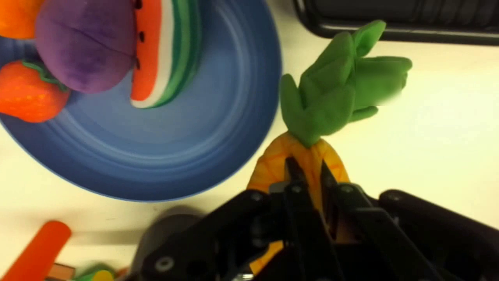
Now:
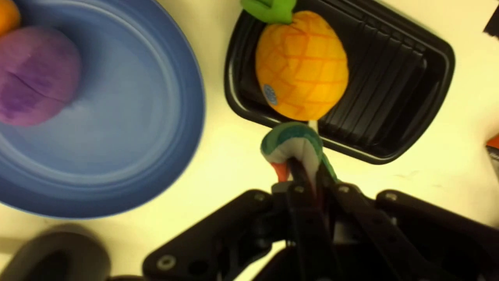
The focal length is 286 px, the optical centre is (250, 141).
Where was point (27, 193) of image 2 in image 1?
[130, 184]
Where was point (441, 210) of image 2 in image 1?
on the gripper
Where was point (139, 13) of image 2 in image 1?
out of view
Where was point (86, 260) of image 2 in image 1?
hidden
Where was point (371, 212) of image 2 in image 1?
on the gripper
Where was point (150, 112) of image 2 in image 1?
[217, 68]
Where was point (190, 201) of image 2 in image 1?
hidden
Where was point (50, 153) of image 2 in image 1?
[137, 142]
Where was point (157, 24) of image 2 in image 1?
out of view
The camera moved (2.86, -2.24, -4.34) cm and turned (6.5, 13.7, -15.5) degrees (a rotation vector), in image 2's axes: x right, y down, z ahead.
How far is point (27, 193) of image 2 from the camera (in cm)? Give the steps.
Same point in image 1: (130, 184)
Lens distortion: small
Without the rotation = (130, 184) rotated by (-6.5, -13.7, 15.5) degrees = (22, 177)
Disparity in y = 177 - 193 = -16 px
Pixels from centre = 177 - 141 = 36 px
Depth = (focal length · move down - pixels from centre · move ahead) / disparity = (286 · (-2.24) - 36 · (-4.34)) / (-16) = (-640.64 - (-156.24)) / (-16) = -484.4 / (-16) = 30.3 cm
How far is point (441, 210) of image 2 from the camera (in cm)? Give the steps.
Same point in image 1: it moves with the camera, so can't triangulate
Depth ≈ 11.1 cm
